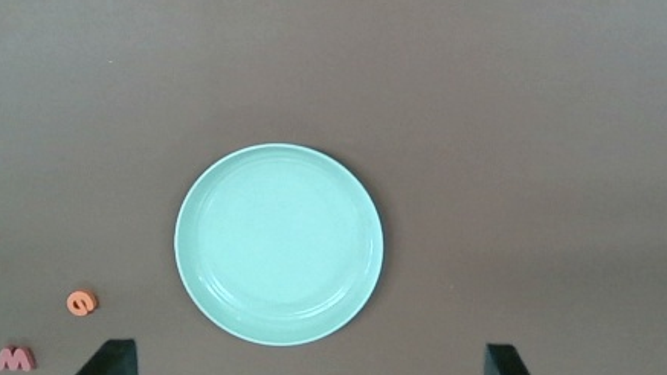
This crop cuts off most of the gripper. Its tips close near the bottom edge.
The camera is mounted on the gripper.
How far ahead of the fingertips, in the direction they point, is the blue plate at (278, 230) in millimetres? Answer: 410
Relative to my fingertips, how far to the side is the blue plate in millimetres? Answer: 60 left
